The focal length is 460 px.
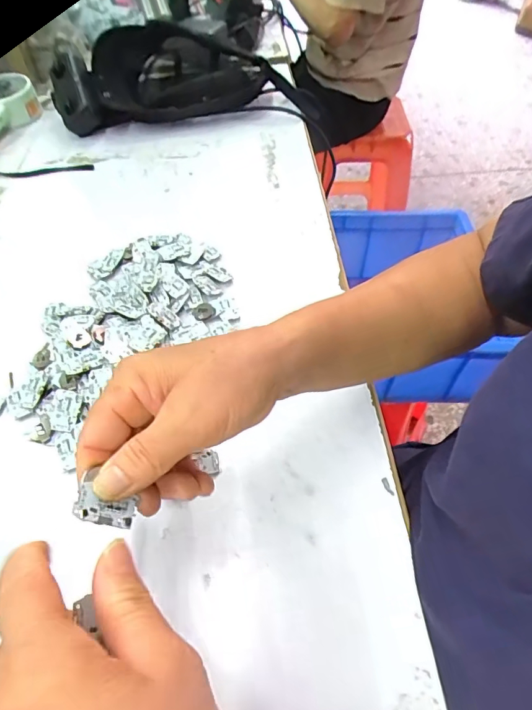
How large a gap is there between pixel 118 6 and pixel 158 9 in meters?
0.074

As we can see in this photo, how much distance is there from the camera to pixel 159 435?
21.5cm

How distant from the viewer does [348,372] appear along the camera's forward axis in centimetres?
28.9

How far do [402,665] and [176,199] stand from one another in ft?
1.692

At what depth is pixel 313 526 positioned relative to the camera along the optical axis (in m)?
0.296

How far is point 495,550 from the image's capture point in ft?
0.666

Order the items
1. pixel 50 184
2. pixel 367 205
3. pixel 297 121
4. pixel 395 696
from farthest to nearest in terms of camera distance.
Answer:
pixel 367 205 → pixel 297 121 → pixel 50 184 → pixel 395 696

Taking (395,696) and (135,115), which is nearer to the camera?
(395,696)

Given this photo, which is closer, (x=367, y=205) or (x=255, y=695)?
(x=255, y=695)

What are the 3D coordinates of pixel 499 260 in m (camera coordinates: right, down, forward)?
(0.151, -0.061, 0.297)

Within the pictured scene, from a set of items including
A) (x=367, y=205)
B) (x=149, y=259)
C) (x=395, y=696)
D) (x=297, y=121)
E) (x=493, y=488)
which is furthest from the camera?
(x=367, y=205)

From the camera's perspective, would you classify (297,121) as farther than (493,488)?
Yes

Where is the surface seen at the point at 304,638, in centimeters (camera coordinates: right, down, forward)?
(2.2, 15.8, 25.7)

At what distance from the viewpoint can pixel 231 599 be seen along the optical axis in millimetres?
272

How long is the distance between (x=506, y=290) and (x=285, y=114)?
457mm

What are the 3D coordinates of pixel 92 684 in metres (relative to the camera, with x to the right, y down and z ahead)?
(-0.052, 0.098, 0.138)

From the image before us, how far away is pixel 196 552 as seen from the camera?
0.952 feet

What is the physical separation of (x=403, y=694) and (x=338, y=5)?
3.828ft

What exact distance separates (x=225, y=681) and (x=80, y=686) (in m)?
0.138

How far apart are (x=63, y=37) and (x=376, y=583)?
85.9 cm

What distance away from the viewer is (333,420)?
1.129 ft

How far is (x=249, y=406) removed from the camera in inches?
8.92

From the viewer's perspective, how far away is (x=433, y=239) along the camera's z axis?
0.801 meters
